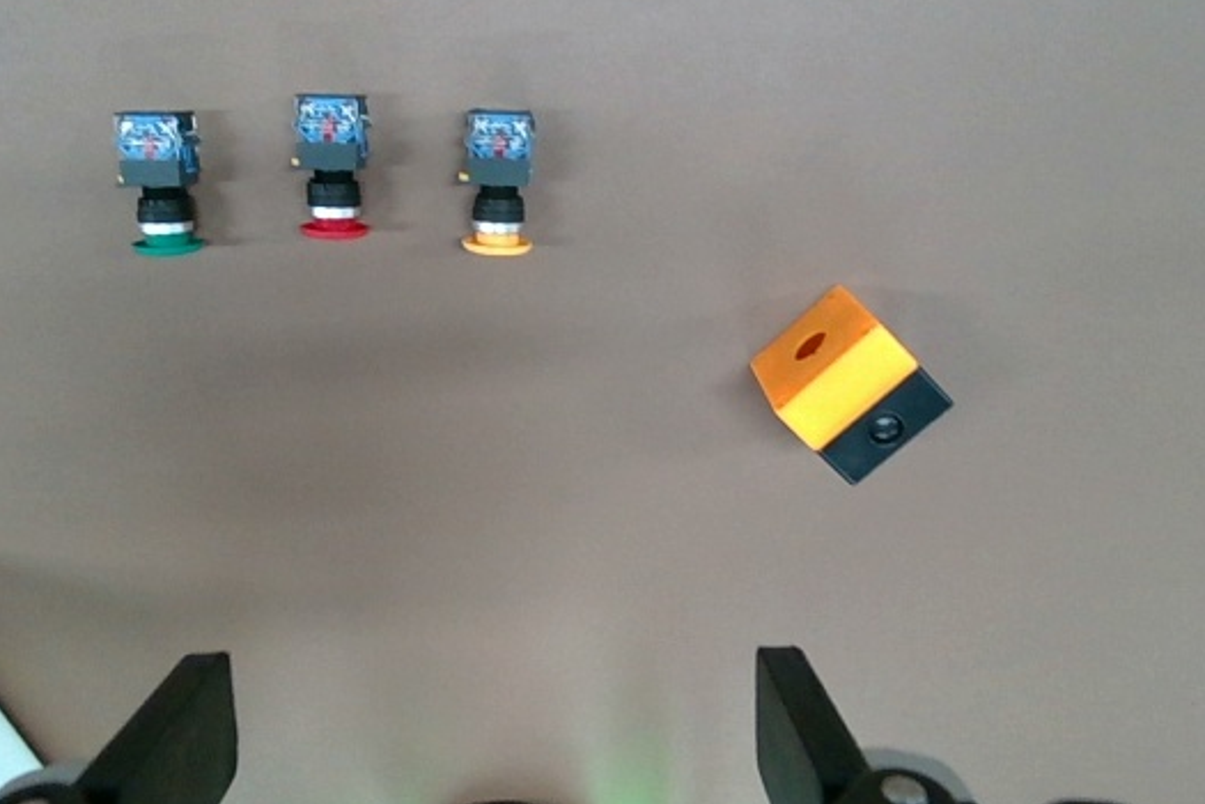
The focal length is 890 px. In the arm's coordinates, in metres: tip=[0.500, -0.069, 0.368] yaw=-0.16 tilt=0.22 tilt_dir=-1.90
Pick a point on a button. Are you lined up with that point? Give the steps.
Button: at (164, 178)
Going straight down, the gripper lands at: (551, 232)
Gap right in the picture ≈ -0.206 m
Gap up in the picture ≈ 0.040 m
Picture right, in the arm's axes = (cos(yaw), sin(yaw)) = (cos(-0.16), sin(-0.16)) = (0.987, -0.159)
Picture up, in the arm's axes = (-sin(yaw), cos(yaw)) = (0.159, 0.987)
Move = gap right × picture right + gap up × picture up = -0.206 × (0.987, -0.159) + 0.040 × (0.159, 0.987) = (-0.197, 0.072) m
Target = tip + move = (0.500, -0.069) + (-0.197, 0.072) = (0.303, 0.003) m
Distance to move = √((-0.197)² + 0.072²) = 0.210 m
Lined up (within 0.02 m)? 0.210 ≥ 0.02, so no
